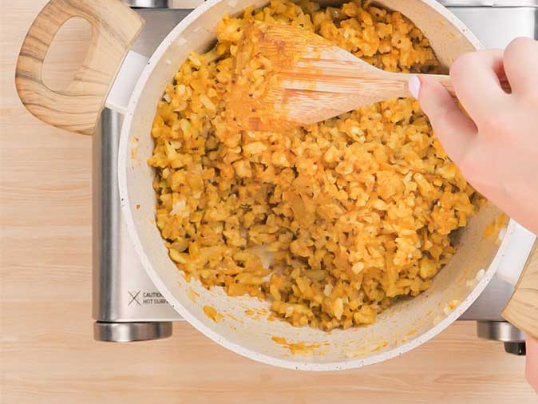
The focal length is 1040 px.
How far is the portable induction cooktop at (112, 243) from me, looking through this camera? Report lengths in meters. Number only.
=> 0.587
How much is the width of the cooked yellow food at (309, 180)? Report lengths in meters. Number only.
=> 0.180
How wide do my fingers need to spread to hold the wooden spoon head at (301, 80)? Report lengths in meters. Number only.
=> 0.049
How far does the camera sit from the cooked yellow food at (309, 180)? Report lengths in meters. Number only.
=> 0.572
Tell me the distance between the saucepan at (136, 178) and the portable induction cooktop at (112, 243). Report lengths in meters. Number only.
=> 0.056
